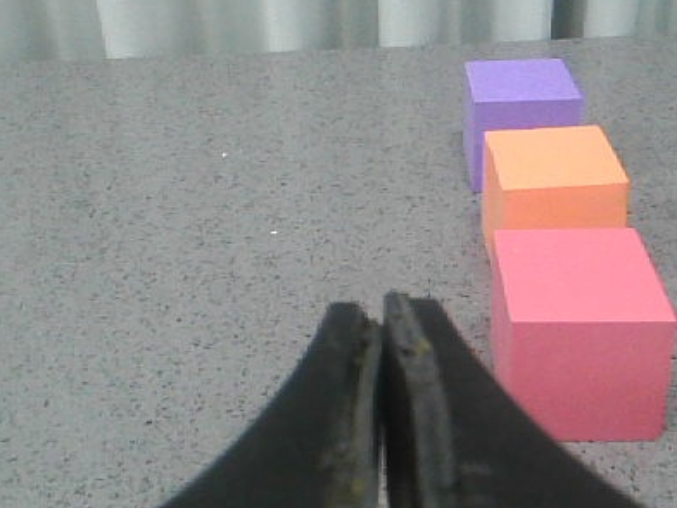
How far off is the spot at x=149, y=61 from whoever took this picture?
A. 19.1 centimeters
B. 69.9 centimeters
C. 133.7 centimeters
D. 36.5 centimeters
B
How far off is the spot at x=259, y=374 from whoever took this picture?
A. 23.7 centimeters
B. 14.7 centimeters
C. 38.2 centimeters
C
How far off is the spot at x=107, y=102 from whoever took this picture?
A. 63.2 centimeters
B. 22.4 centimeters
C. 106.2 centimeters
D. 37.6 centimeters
A
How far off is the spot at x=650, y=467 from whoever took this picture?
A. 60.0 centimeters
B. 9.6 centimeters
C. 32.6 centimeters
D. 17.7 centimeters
C
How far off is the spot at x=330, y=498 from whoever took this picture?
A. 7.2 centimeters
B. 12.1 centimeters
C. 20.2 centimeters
A
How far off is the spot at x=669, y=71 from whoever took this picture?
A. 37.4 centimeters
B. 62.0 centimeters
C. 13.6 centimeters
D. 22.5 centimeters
B
